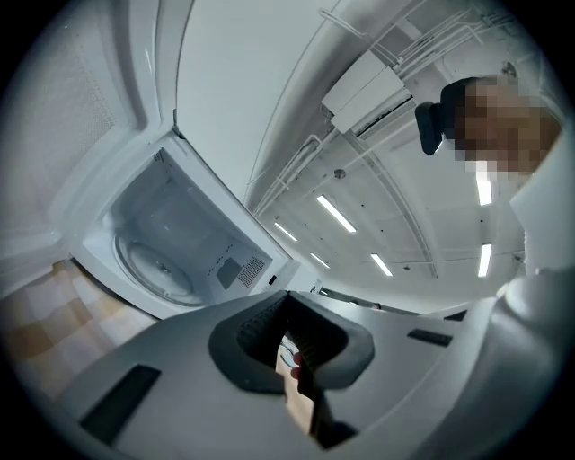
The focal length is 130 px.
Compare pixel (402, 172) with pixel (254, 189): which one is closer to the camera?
pixel (402, 172)
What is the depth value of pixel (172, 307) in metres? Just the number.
0.16
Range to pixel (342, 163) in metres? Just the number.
2.61
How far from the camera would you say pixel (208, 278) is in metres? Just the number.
0.37
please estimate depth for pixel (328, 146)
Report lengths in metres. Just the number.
2.50
